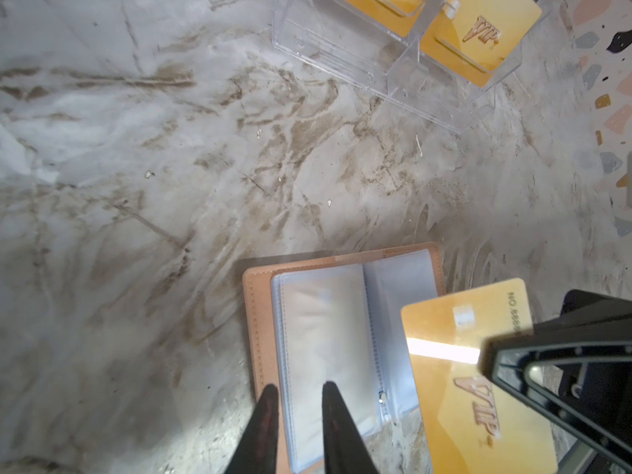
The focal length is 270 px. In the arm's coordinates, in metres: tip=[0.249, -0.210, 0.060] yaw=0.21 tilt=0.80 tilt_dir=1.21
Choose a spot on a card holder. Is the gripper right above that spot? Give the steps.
Card holder: pixel (258, 328)
Going straight down, the gripper lands at: (258, 369)
Gap right in the image ≈ -0.001 m
Gap up in the image ≈ 0.019 m
Image right, in the arm's axes = (cos(yaw), sin(yaw)) = (cos(0.21), sin(0.21)) = (0.978, 0.208)
Image up, in the arm's axes = (-sin(yaw), cos(yaw)) = (-0.208, 0.978)
Move = gap right × image right + gap up × image up = -0.001 × (0.978, 0.208) + 0.019 × (-0.208, 0.978) = (-0.005, 0.018) m
Target = tip + move = (0.249, -0.210) + (-0.005, 0.018) = (0.244, -0.192) m
Length of the move = √((-0.005)² + 0.018²) = 0.019 m
Lined up (within 0.02 m)? 0.019 < 0.02, so yes
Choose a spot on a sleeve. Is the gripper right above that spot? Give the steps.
Sleeve: pixel (320, 328)
Going straight down, the gripper lands at: (258, 369)
Gap right in the image ≈ 0.034 m
Gap up in the image ≈ 0.017 m
Image right, in the arm's axes = (cos(yaw), sin(yaw)) = (cos(0.21), sin(0.21)) = (0.978, 0.208)
Image up, in the arm's axes = (-sin(yaw), cos(yaw)) = (-0.208, 0.978)
Move = gap right × image right + gap up × image up = 0.034 × (0.978, 0.208) + 0.017 × (-0.208, 0.978) = (0.030, 0.024) m
Target = tip + move = (0.249, -0.210) + (0.030, 0.024) = (0.279, -0.186) m
Length of the move = √(0.030² + 0.024²) = 0.038 m
Lined up (within 0.02 m)? 0.038 ≥ 0.02, so no
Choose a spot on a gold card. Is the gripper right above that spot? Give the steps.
Gold card: pixel (459, 328)
Going straight down, the gripper lands at: (258, 369)
Gap right in the image ≈ 0.070 m
Gap up in the image ≈ 0.021 m
Image right, in the arm's axes = (cos(yaw), sin(yaw)) = (cos(0.21), sin(0.21)) = (0.978, 0.208)
Image up, in the arm's axes = (-sin(yaw), cos(yaw)) = (-0.208, 0.978)
Move = gap right × image right + gap up × image up = 0.070 × (0.978, 0.208) + 0.021 × (-0.208, 0.978) = (0.064, 0.035) m
Target = tip + move = (0.249, -0.210) + (0.064, 0.035) = (0.313, -0.175) m
Length of the move = √(0.064² + 0.035²) = 0.073 m
Lined up (within 0.02 m)? 0.073 ≥ 0.02, so no
